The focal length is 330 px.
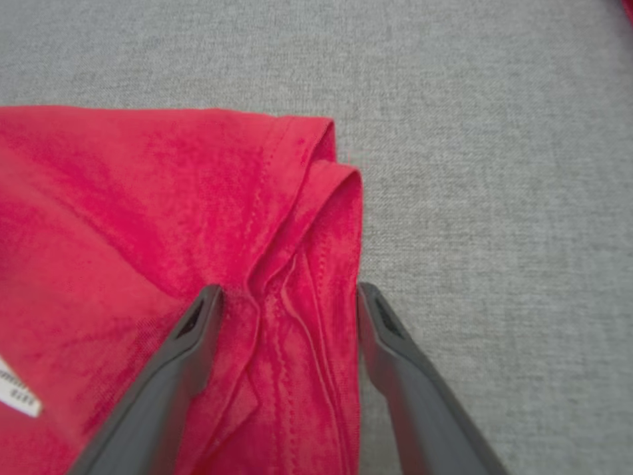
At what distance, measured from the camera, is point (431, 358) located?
0.091 meters

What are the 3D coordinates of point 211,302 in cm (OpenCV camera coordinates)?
(-2.9, 1.8, 8.8)

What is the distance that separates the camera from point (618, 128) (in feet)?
0.386

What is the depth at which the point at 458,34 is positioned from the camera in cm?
13.9

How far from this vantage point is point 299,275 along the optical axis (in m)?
0.099

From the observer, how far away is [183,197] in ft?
0.356

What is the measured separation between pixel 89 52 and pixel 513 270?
197 mm

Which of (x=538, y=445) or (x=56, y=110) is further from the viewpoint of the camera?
(x=56, y=110)

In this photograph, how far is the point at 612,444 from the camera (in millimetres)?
82

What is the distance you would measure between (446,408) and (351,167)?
0.240 feet

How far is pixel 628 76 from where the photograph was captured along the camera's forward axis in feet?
0.416

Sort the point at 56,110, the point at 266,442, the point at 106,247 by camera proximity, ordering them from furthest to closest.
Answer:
the point at 56,110, the point at 106,247, the point at 266,442

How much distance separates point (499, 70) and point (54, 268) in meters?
0.170

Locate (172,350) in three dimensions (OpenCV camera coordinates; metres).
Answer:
(-0.033, 0.026, 0.071)

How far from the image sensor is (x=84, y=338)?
87 millimetres

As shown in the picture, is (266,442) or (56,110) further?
(56,110)

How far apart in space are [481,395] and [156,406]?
0.264 feet

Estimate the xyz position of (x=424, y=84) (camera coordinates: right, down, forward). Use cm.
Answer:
(3.9, -5.6, 12.8)

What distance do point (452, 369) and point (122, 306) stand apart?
9.7 cm

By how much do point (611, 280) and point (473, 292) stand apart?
0.039 m

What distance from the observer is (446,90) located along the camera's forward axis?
127mm

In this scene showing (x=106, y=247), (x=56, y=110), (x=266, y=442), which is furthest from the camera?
(x=56, y=110)

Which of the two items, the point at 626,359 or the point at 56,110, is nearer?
the point at 626,359
